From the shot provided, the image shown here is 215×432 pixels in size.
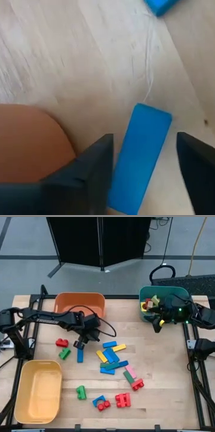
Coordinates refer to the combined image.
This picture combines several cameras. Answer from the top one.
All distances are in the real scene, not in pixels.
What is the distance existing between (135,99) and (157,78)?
0.066ft

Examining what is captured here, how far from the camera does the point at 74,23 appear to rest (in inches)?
5.40

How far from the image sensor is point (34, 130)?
11.9cm

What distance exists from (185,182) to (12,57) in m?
0.15

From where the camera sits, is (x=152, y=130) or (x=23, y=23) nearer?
(x=152, y=130)

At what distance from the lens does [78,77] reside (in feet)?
0.47

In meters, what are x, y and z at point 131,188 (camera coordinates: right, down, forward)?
(0.016, 0.053, 0.126)

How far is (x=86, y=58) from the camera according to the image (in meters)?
0.14

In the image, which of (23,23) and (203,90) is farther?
(23,23)

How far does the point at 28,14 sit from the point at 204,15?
0.12 metres

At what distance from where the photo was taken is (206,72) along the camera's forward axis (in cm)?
11.4

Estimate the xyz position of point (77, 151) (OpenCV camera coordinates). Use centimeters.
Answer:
(-2.2, 3.4, 15.1)

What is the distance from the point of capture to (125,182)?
4.97 inches

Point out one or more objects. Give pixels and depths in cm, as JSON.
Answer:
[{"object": "flat blue plastic bar", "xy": [142, 156], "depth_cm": 12.1}]

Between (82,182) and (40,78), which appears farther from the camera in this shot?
(40,78)

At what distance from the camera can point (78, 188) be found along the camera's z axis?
0.05 meters

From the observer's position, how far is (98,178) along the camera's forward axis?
0.205ft
